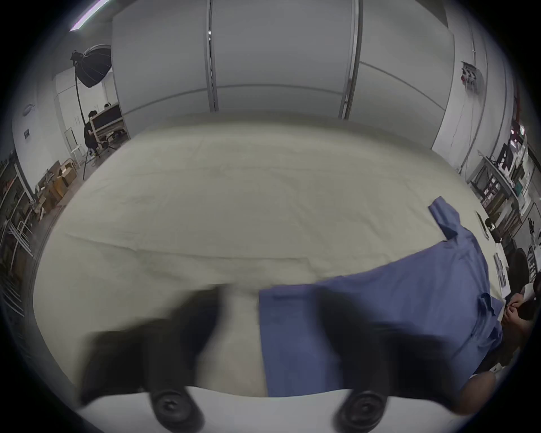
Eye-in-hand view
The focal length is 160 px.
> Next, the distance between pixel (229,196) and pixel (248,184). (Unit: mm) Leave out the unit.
43
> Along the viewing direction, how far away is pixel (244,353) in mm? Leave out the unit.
124
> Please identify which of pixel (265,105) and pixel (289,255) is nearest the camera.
pixel (289,255)
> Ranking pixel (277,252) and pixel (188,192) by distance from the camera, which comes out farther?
pixel (188,192)
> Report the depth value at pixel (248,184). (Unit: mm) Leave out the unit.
286
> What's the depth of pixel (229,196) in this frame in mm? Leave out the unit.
265
